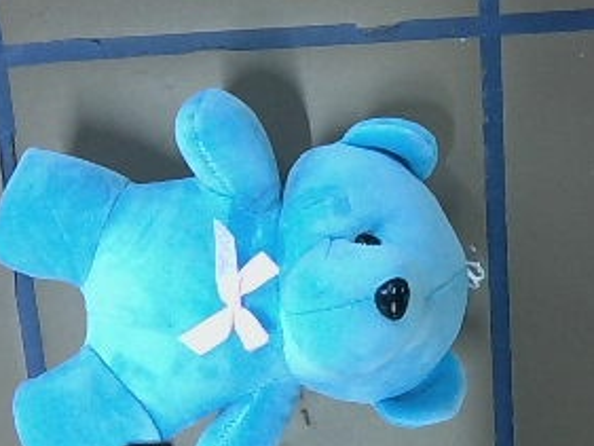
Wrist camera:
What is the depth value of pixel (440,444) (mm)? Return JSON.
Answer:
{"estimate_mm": 485}
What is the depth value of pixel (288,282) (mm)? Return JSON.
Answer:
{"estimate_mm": 409}
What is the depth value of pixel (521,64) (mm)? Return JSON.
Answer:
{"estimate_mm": 454}
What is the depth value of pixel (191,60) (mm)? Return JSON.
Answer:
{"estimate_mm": 471}
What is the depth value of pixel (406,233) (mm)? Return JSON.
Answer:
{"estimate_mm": 414}
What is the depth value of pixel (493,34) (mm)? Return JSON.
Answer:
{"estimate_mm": 453}
